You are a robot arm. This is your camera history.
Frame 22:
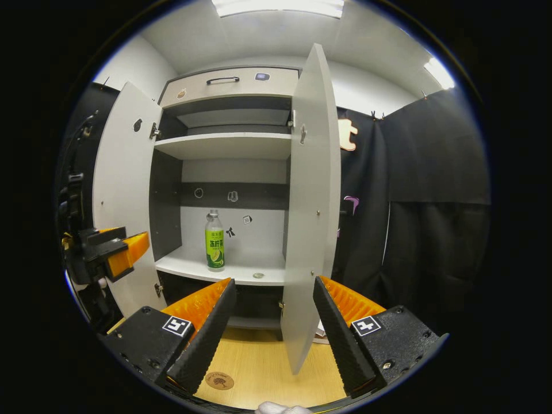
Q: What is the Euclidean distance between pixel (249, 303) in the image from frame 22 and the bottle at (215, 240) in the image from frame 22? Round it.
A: roughly 31 centimetres
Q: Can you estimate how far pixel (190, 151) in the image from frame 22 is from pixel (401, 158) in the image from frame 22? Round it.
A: About 125 centimetres.
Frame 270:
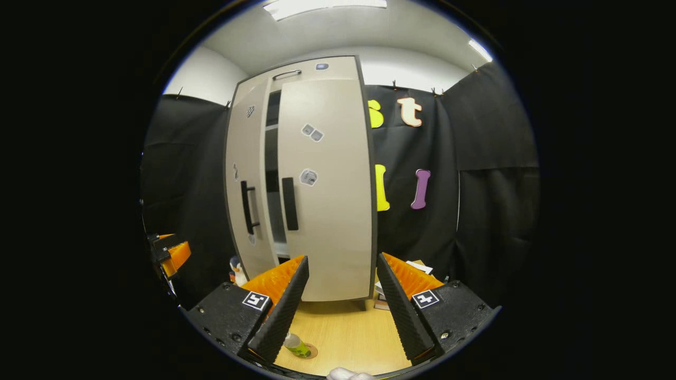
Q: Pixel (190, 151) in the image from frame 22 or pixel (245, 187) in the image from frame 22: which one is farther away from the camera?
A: Probably pixel (245, 187) in the image from frame 22.
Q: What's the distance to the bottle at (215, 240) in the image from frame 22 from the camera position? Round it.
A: 49 centimetres from the camera.
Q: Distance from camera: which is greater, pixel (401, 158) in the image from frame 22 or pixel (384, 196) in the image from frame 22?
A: Looks like pixel (384, 196) in the image from frame 22.
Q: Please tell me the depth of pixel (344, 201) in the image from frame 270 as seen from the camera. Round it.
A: I'd estimate 42 centimetres.
